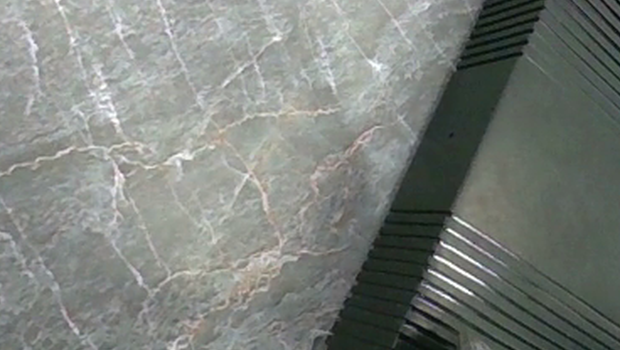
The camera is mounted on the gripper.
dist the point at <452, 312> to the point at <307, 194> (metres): 0.04
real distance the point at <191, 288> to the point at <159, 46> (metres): 0.05
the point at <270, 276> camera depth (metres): 0.16
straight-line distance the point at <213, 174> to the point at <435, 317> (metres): 0.05
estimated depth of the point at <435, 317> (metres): 0.15
